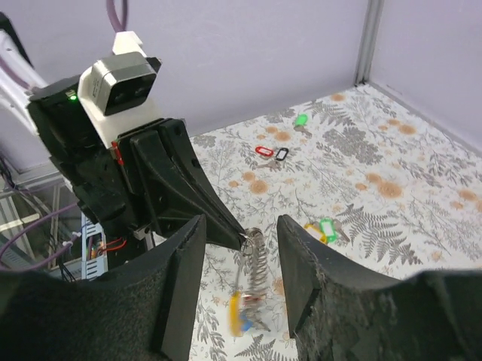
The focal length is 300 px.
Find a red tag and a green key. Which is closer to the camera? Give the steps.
Red tag: pixel (263, 150), depth ≈ 70.5 cm
Green key: pixel (327, 226), depth ≈ 54.0 cm
Depths: 54.0 < 70.5
Closer to the camera: green key
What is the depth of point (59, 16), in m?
0.562
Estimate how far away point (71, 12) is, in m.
0.565
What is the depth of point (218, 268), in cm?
50.4
